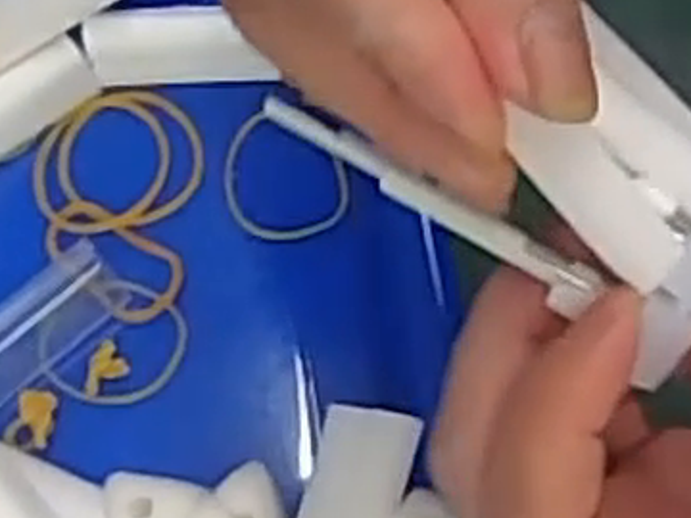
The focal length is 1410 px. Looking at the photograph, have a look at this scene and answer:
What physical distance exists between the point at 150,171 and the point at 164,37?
32mm

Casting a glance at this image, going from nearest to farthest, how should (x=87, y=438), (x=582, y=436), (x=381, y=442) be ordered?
(x=582, y=436)
(x=381, y=442)
(x=87, y=438)

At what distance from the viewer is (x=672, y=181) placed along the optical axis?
0.21 metres

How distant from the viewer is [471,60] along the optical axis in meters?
0.20

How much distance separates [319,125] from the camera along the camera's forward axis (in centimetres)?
22.3

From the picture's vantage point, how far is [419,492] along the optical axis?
285 mm

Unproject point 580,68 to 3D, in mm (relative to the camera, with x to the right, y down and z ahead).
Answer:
(33, -26, 195)

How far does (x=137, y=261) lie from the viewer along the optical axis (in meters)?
0.33

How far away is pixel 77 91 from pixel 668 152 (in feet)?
0.56

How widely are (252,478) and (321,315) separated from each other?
0.197ft

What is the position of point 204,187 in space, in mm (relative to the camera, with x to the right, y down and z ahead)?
(-34, -17, 336)

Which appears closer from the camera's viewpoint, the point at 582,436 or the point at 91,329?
the point at 582,436

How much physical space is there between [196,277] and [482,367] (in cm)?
11.7

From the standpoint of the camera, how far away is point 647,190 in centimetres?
20.9

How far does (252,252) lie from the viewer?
13.02 inches

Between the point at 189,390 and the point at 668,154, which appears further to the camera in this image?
the point at 189,390

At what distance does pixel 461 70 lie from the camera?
0.20 meters

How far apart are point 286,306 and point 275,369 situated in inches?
0.60

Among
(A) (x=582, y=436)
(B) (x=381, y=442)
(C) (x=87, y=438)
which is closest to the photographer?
(A) (x=582, y=436)

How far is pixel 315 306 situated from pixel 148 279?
0.04 meters

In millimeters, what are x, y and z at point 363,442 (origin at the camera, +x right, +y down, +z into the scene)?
(4, 38, 291)

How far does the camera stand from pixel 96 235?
32.9 cm

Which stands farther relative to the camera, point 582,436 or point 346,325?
point 346,325
